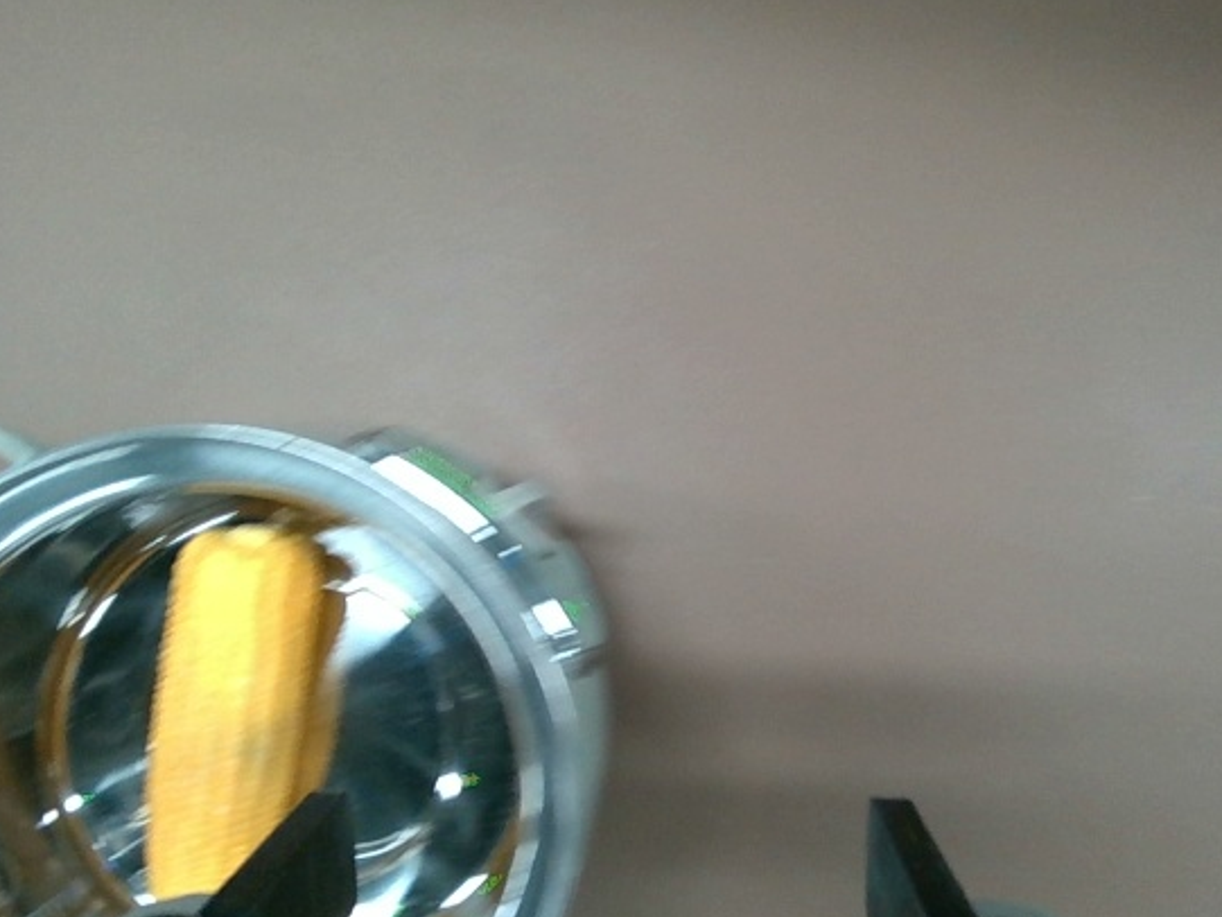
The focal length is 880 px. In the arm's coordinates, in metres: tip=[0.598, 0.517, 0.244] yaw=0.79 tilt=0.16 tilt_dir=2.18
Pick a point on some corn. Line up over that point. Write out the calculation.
Corn: at (247, 717)
Where the gripper would land: (634, 647)
Gap right in the image ≈ -0.135 m
Gap up in the image ≈ -0.010 m
Image right, in the arm's axes = (cos(yaw), sin(yaw)) = (cos(0.79), sin(0.79)) = (0.704, 0.710)
Image up, in the arm's axes = (-sin(yaw), cos(yaw)) = (-0.710, 0.704)
Move = gap right × image right + gap up × image up = -0.135 × (0.704, 0.710) + (-0.010) × (-0.710, 0.704) = (-0.088, -0.103) m
Goal = tip + move = (0.598, 0.517) + (-0.088, -0.103) = (0.510, 0.414) m
Length of the move = √((-0.088)² + (-0.103)²) = 0.135 m
Lined up already (within 0.02 m)? 0.135 ≥ 0.02, so no
